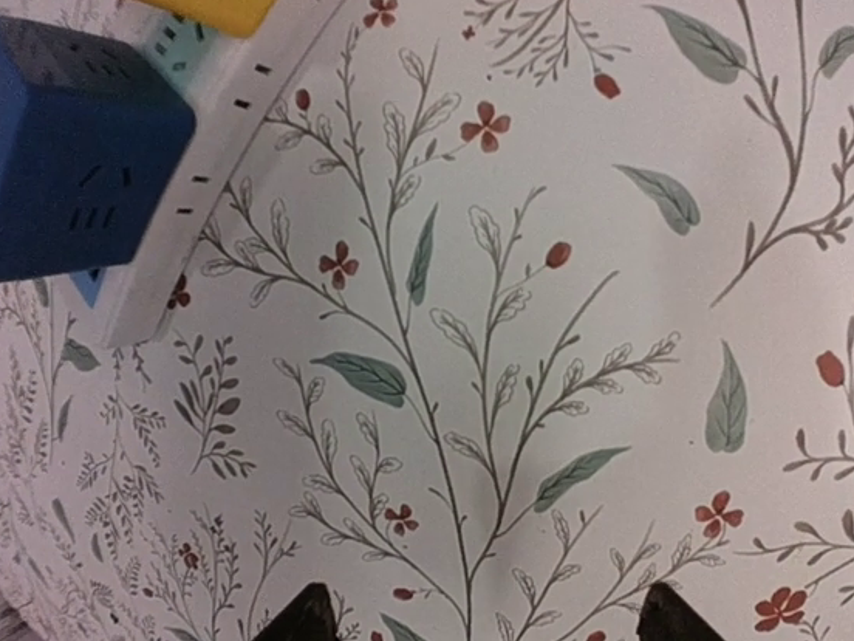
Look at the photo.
Can you tell me whether the white power strip is within 8 cm of the gripper's fingertips in a straight line?
no
Against the blue cube at (93, 129), is the yellow cube at (231, 5) positioned right or left in this shot?
right
In the displayed image, does the blue cube at (93, 129) lie down or up relative to the yellow cube at (231, 5)?
down
